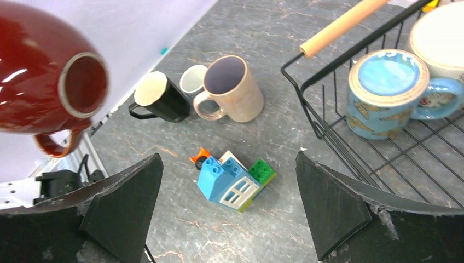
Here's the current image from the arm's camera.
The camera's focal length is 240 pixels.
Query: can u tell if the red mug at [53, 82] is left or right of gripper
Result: left
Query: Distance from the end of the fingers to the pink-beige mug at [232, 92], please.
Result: ~26.9 cm
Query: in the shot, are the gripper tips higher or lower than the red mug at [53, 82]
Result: lower
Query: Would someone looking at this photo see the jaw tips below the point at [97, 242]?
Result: no
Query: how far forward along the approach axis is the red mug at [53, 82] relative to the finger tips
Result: ~5.4 cm
